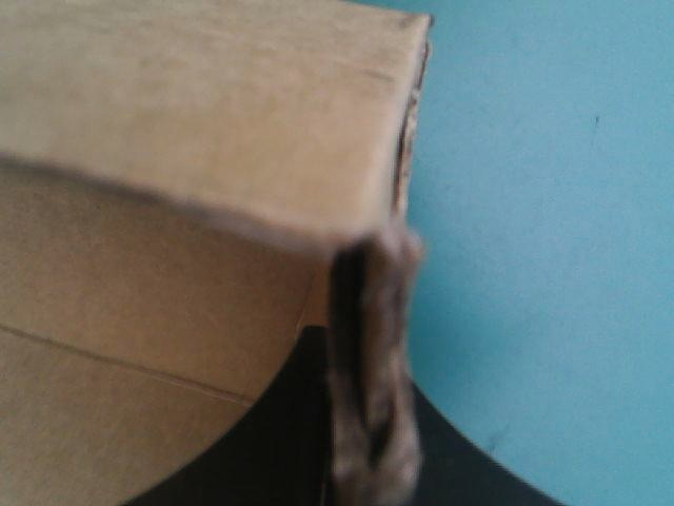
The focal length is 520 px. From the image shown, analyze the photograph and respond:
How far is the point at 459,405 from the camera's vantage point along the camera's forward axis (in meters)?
0.225

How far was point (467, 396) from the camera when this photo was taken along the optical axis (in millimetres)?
223

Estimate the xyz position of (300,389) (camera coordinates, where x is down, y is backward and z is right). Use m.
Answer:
(0.028, -0.090, -0.006)

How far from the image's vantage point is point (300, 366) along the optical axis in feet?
0.321

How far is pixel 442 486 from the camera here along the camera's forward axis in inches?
2.48

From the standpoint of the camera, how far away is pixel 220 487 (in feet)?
0.202

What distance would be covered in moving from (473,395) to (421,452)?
162 mm

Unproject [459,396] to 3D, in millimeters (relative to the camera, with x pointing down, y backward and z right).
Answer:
(72, -223, 53)

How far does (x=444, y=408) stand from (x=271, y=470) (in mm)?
170

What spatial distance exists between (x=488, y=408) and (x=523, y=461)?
0.025 metres

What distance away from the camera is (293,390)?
8.9 centimetres

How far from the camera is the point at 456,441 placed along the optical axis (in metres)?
0.076

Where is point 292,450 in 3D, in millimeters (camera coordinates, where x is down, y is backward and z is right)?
(30, -72, -6)

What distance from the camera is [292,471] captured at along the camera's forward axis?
6.6 cm

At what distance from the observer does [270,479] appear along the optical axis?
64 millimetres
